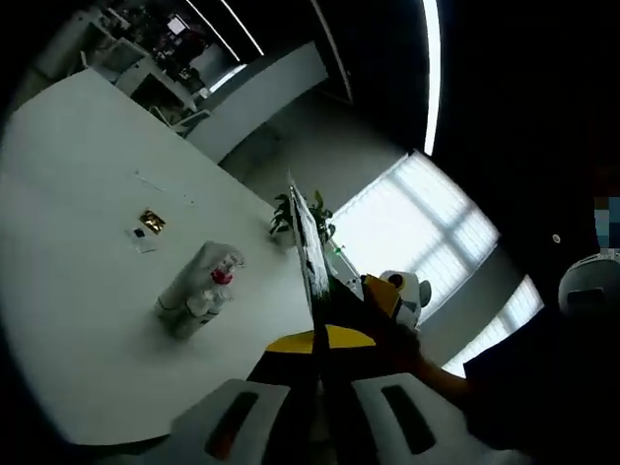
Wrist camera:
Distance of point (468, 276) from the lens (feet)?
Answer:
About 6.3ft.
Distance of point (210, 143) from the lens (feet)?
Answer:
About 8.5ft.
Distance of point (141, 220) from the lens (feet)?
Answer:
About 1.2ft.
